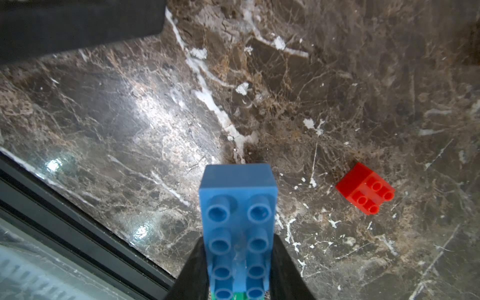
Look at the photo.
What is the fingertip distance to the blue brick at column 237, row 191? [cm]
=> Approx. 4.4 cm.
